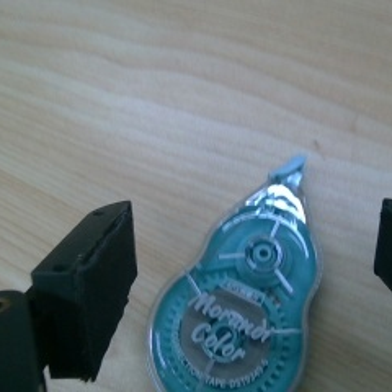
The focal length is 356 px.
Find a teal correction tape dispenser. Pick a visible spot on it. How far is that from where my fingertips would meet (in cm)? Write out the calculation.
Where the fingertips would meet: at (252, 216), depth ≈ 11.2 cm
Teal correction tape dispenser: at (239, 314), depth ≈ 11.1 cm
Forward = object depth - fingertip depth = 11.1 - 11.2 = -0.1 cm
Right of the fingertips ≈ -0.4 cm
Down from the fingertips ≈ 3.1 cm
Distance = √(forward² + right² + down²) = √((-0.1)² + (-0.4)² + 3.1²) = 3.1 cm
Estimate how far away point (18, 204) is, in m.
0.144
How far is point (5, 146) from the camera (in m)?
0.155
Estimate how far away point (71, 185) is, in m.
0.146
